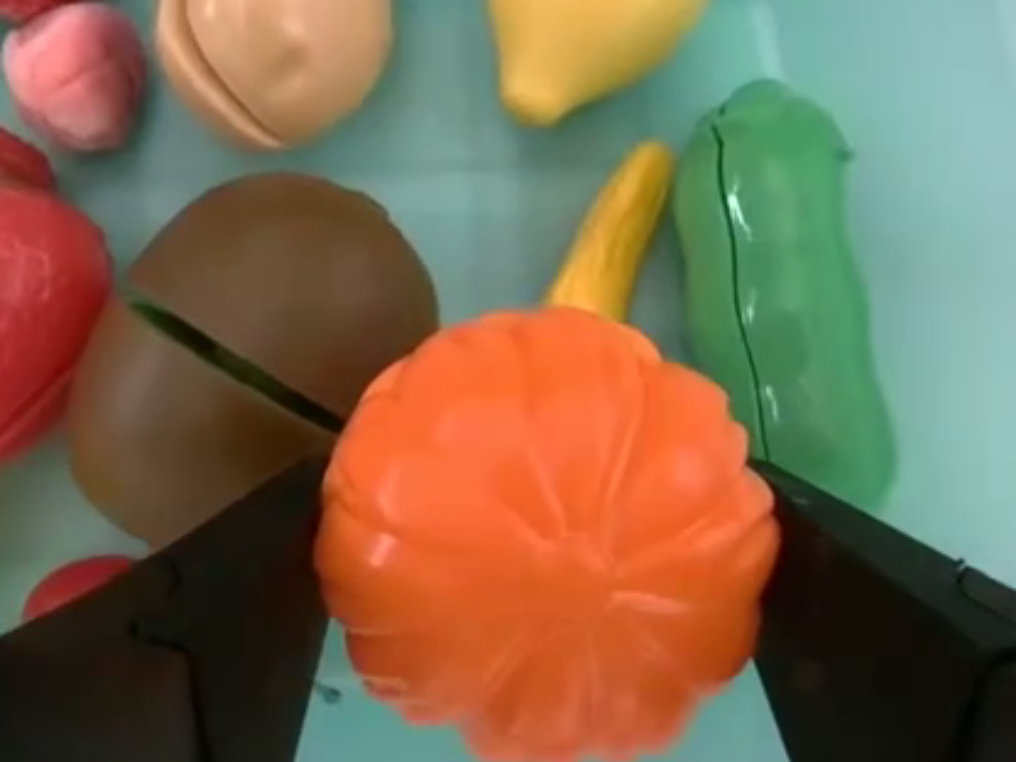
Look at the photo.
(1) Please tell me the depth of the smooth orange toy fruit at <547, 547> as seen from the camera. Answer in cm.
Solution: 7.3
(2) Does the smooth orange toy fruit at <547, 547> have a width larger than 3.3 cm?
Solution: yes
